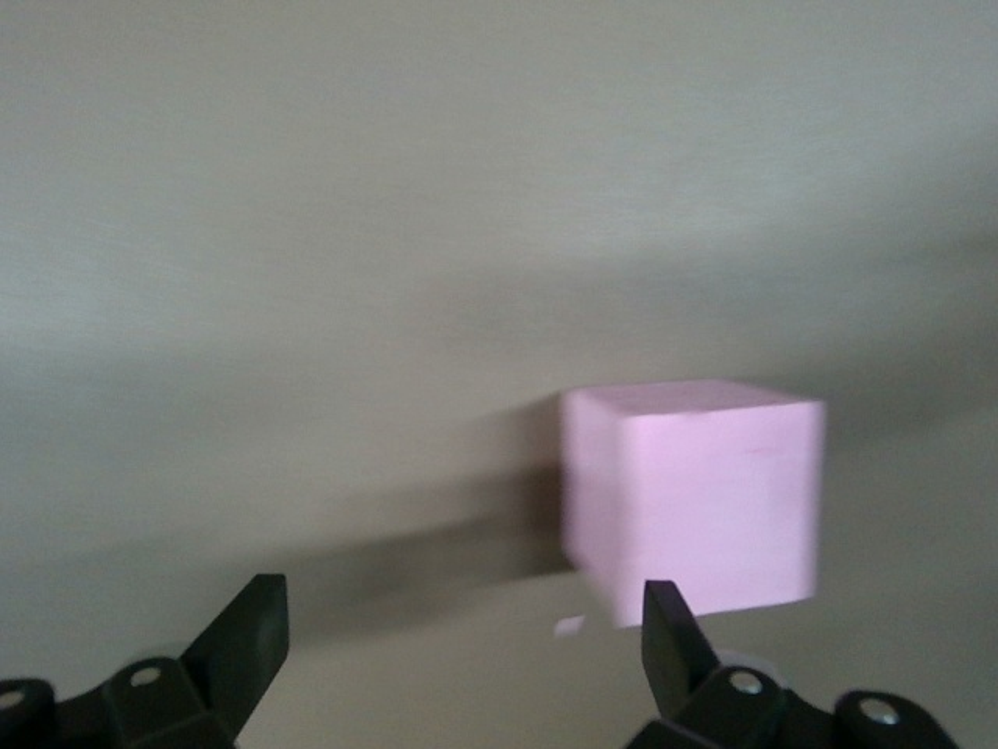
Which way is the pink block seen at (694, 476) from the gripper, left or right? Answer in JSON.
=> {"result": "right"}
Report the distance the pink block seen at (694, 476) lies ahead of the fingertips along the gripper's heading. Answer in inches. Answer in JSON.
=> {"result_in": 0.3}
